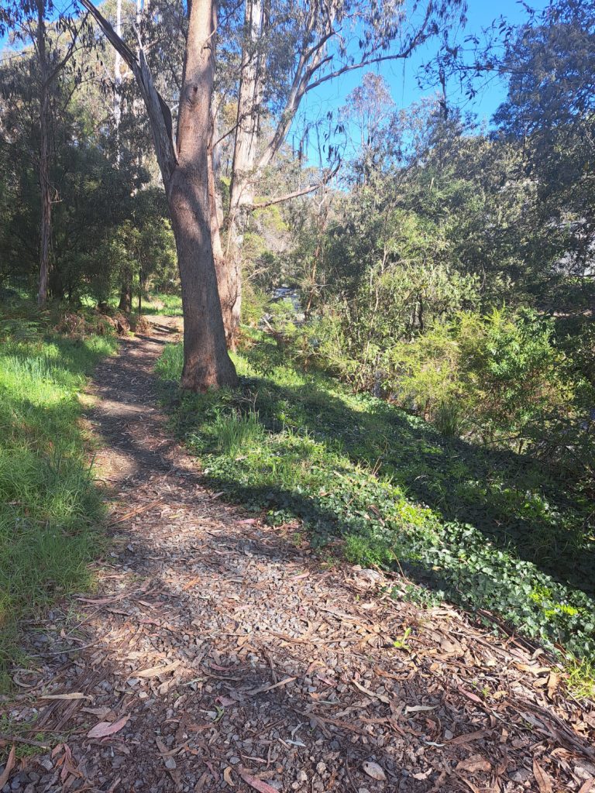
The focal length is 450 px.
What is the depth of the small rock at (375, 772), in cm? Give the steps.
Edge pixels: (363, 761), (385, 780)
Real size ≈ 11.3 cm
Size in the image = √((385 - 363)² + (780 - 761)²) = 29 px
Depth = focal length × real size / size in the image = 450 × 11.3 / 29 = 175.3 cm
